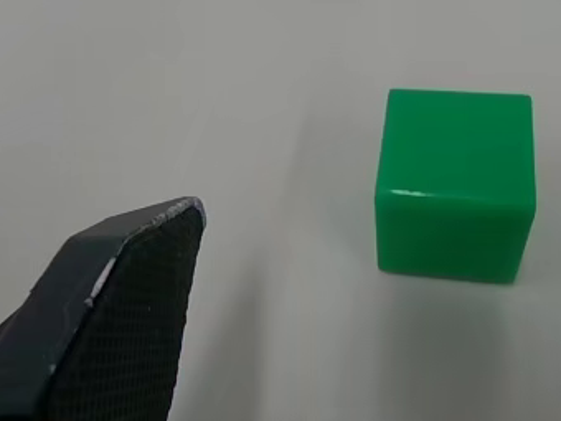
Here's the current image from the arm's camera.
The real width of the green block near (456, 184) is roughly 1 inch.
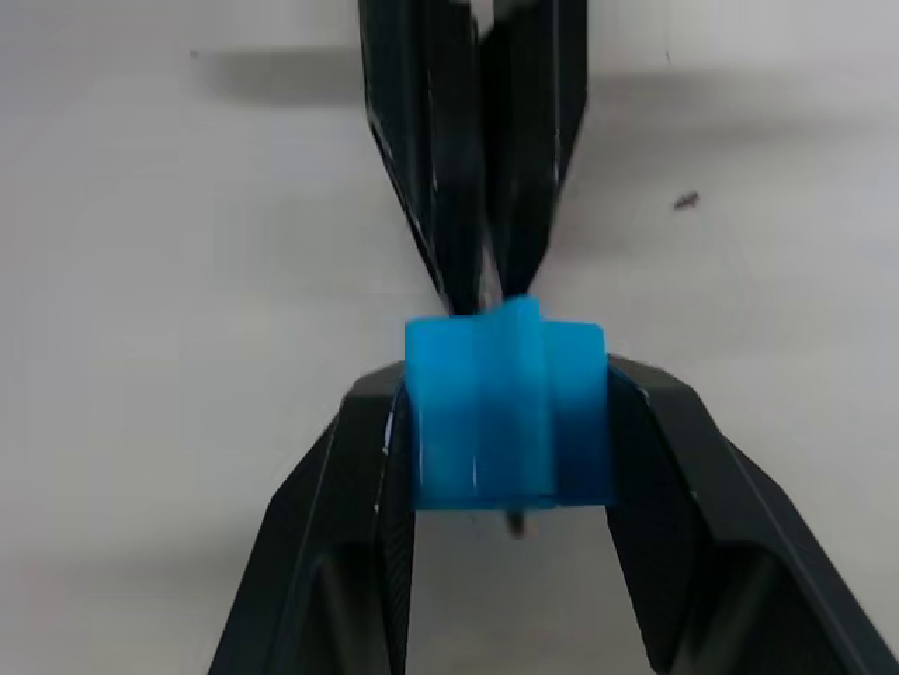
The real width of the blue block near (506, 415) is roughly 1 inch.
